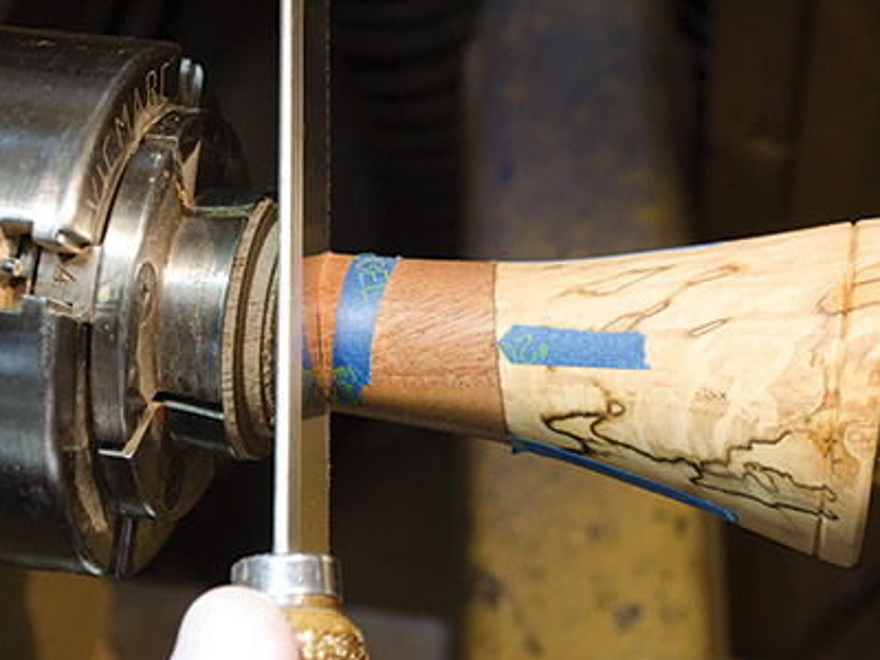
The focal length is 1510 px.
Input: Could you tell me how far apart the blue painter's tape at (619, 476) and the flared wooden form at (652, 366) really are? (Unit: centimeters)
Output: 3.1
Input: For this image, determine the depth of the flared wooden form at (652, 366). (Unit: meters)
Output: 0.281
